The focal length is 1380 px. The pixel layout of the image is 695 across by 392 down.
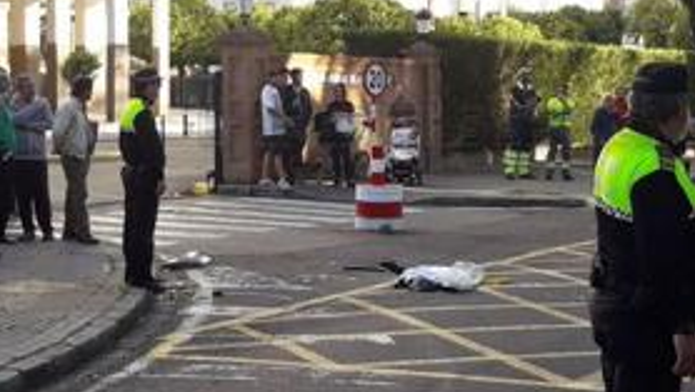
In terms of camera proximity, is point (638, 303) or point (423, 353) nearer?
point (638, 303)

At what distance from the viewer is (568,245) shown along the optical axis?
15.7 m

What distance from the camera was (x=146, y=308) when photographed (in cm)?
1116

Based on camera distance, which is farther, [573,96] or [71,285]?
[573,96]

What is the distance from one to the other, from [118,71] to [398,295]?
30.5 m

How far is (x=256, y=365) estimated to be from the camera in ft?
29.4

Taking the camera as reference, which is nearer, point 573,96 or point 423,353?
point 423,353

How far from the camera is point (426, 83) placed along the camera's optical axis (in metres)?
26.0

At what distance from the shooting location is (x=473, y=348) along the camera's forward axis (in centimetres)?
937

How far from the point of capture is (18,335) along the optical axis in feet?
30.9

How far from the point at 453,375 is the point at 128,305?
322 cm

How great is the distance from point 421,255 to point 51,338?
5.93 metres

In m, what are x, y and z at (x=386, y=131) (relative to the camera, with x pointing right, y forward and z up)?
(0.70, 24.94, 1.17)

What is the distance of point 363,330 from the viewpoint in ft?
33.2

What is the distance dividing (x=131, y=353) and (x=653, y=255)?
18.5 ft

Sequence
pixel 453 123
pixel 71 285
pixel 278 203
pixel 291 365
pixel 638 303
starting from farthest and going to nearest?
pixel 453 123 → pixel 278 203 → pixel 71 285 → pixel 291 365 → pixel 638 303

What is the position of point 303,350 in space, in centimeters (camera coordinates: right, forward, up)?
(-29, 941, -104)

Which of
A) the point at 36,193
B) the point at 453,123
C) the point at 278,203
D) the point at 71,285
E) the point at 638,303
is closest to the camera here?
the point at 638,303

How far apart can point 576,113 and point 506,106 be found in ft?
10.3

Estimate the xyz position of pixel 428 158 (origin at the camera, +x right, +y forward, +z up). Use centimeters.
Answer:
(154, 2630, 71)

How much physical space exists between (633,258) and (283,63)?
18248 mm

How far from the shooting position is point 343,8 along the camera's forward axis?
50.2 metres

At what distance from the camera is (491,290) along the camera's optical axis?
12.1 meters
